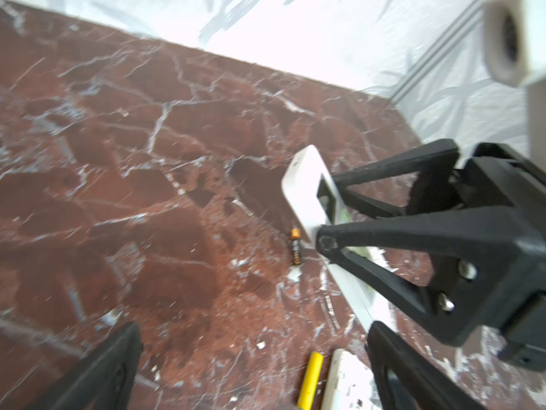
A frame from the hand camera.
Along the viewing direction, how far away is the black-and-orange battery @ (296, 247)?
27.2 centimeters.
is pixel (163, 87) nearer to camera compared to pixel (203, 268)
(yes/no)
No.
Depth reading at pixel (144, 326)?
16.9 centimeters.
Tell me the distance between the camera and pixel (147, 308).
17.5 centimeters.
How far is pixel (113, 355) from where the picture was taken?
7.3 centimeters.
